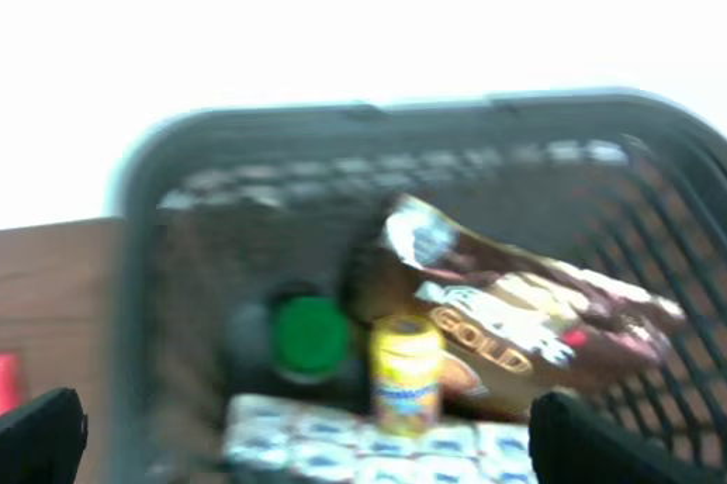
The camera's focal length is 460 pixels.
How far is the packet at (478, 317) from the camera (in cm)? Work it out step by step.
Physical size ≈ 23.2 cm
Opposite edges: (356, 269), (623, 376)
Apparent size = sqrt((623 - 356)^2 + (376 - 269)^2) = 288 px
Depth = focal length * physical size / apparent size = 460 * 23.2 / 288 = 37.1 cm
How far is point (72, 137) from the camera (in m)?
0.470
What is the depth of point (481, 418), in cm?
41.1
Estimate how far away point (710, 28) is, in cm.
52.8
